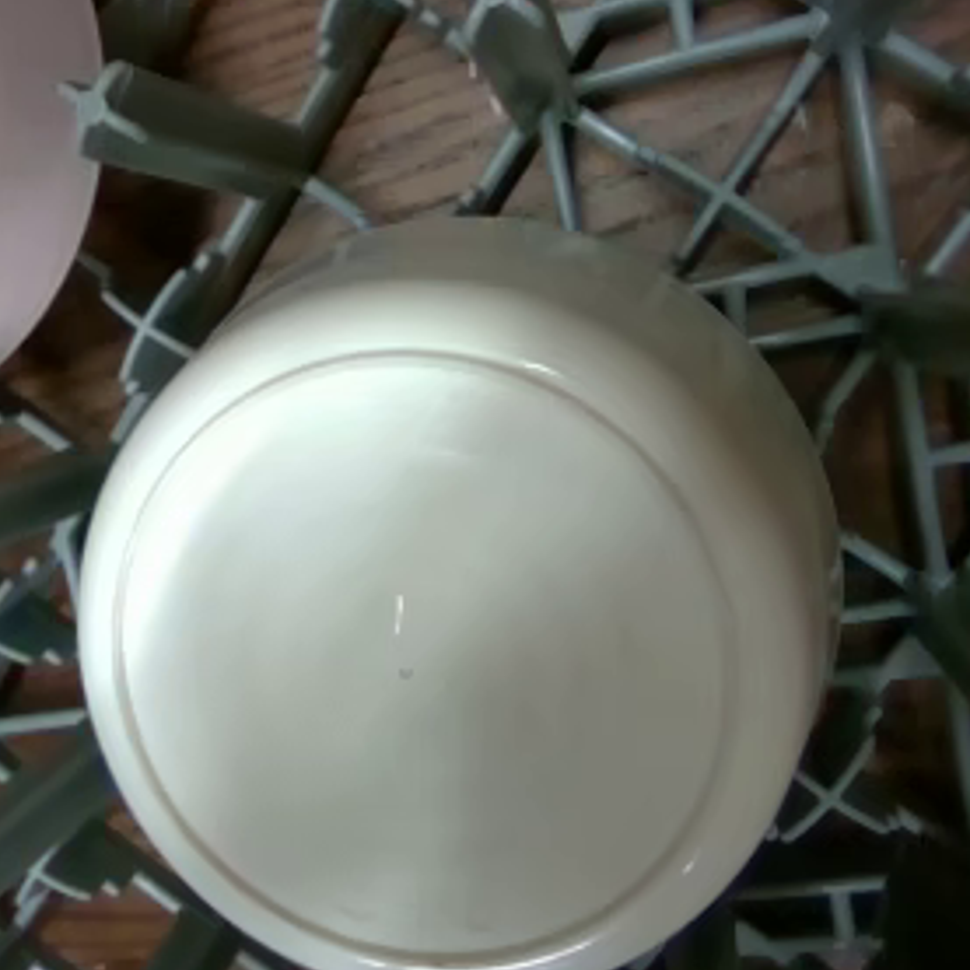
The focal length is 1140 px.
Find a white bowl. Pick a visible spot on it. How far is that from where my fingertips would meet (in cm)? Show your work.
Where the fingertips would meet: at (344, 882), depth ~ 9.5 cm
White bowl: at (463, 593), depth ~ 14.1 cm
Forward = object depth - fingertip depth = 14.1 - 9.5 = 4.6 cm
Right of the fingertips ~ 1.5 cm
Down from the fingertips ~ -1.9 cm
Distance = sqrt(forward**2 + right**2 + down**2) = sqrt(4.6**2 + 1.5**2 + (-1.9)**2) = 5.2 cm
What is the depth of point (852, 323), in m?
0.199
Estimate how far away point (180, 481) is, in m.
0.147
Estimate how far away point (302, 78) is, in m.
0.231
